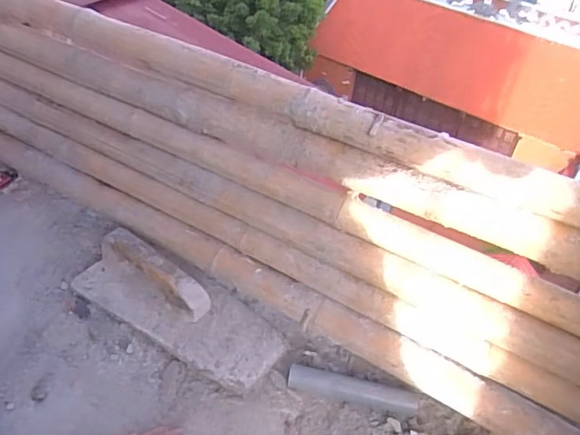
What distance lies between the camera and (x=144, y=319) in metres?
0.637

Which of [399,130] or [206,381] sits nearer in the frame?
[399,130]

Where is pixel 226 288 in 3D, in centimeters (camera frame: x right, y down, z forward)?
(-8.6, 9.7, 70.6)

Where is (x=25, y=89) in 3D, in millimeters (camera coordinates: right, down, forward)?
(-381, -185, 747)

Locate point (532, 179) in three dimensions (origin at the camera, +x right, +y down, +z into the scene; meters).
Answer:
(0.223, -0.034, 0.475)

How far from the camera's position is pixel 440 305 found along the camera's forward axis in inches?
21.91

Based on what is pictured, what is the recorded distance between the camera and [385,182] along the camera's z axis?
546 millimetres

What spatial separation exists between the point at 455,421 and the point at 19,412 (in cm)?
47.5

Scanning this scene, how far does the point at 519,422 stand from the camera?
20.72 inches

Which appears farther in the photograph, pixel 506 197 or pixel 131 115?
pixel 131 115

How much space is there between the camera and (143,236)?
2.267 ft

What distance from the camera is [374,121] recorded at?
0.524m

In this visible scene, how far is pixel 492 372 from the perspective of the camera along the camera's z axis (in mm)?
540

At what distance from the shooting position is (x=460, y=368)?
55.8cm

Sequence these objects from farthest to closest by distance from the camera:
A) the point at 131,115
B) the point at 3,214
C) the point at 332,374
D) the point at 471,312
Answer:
the point at 3,214
the point at 131,115
the point at 332,374
the point at 471,312

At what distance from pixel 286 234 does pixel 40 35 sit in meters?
0.436

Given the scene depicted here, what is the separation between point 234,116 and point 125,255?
22.5 cm

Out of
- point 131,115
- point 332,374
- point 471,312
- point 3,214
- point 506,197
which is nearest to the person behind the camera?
point 506,197

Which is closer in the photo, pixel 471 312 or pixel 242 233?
pixel 471 312

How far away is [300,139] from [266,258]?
0.515 feet

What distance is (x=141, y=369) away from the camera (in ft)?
1.966

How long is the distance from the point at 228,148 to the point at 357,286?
8.74 inches

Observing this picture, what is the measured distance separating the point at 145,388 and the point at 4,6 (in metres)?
0.552
